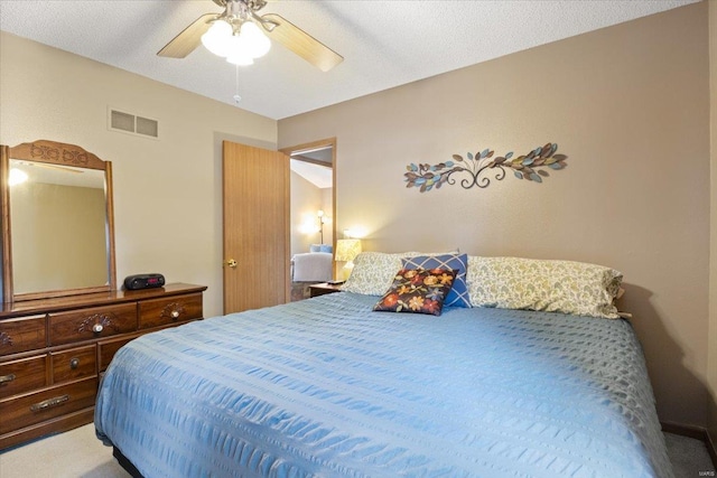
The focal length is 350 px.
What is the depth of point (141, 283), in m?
2.89
